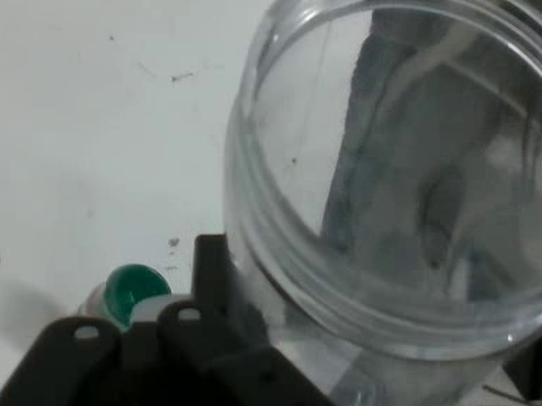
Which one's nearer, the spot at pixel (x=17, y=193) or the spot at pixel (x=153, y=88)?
The spot at pixel (x=17, y=193)
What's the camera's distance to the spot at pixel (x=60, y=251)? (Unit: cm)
Approximately 54.1cm
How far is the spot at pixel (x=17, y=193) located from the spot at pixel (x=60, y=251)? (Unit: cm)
Approximately 4.7cm
